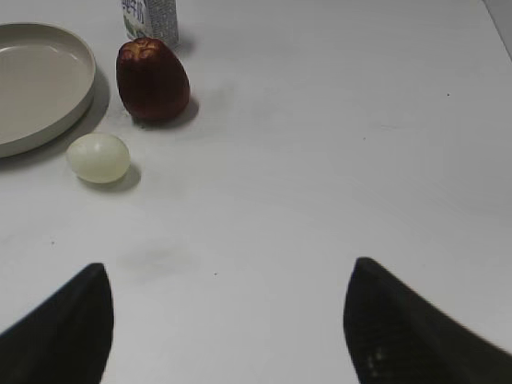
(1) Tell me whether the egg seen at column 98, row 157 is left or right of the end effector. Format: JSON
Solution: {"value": "left"}
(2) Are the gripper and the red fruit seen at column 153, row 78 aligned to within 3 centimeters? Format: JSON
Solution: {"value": false}
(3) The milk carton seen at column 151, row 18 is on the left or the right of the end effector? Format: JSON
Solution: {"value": "left"}
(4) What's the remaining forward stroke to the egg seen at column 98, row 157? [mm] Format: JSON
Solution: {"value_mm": 261}
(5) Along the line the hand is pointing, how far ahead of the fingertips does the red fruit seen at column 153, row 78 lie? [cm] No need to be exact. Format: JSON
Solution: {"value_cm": 32}
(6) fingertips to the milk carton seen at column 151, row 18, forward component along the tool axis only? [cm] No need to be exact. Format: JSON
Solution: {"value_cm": 43}
